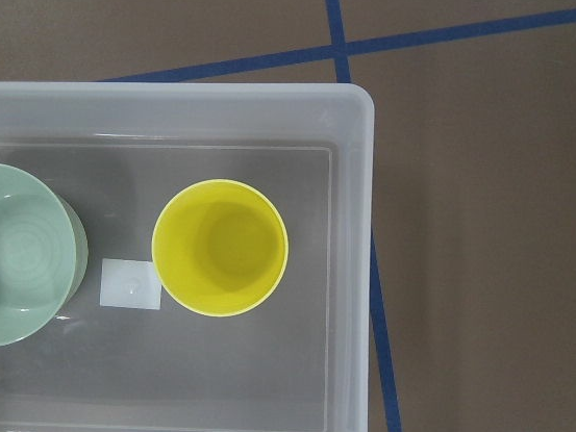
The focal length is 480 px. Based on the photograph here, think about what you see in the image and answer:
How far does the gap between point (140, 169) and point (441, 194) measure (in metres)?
0.220

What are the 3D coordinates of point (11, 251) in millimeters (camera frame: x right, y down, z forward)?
(-204, 26, 358)

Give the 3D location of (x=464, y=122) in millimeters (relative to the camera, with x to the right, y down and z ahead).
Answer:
(127, -67, 351)

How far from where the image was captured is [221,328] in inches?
13.83

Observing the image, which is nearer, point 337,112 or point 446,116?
point 337,112

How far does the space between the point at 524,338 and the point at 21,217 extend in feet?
1.237

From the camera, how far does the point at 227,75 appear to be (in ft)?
1.183

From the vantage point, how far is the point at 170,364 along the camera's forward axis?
13.83 inches

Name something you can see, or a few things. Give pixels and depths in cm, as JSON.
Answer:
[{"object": "box", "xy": [356, 288], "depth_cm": 26.9}]

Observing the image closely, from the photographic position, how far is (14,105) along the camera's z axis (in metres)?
0.292

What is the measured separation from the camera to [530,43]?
13.83 inches

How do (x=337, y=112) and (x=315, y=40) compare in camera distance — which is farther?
(x=315, y=40)

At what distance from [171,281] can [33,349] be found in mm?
155

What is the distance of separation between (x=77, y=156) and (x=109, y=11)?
111 millimetres

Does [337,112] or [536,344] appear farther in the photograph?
[536,344]

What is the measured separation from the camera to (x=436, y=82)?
35.3 centimetres

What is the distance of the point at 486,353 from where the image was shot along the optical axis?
0.343 meters

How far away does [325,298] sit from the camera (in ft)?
1.144
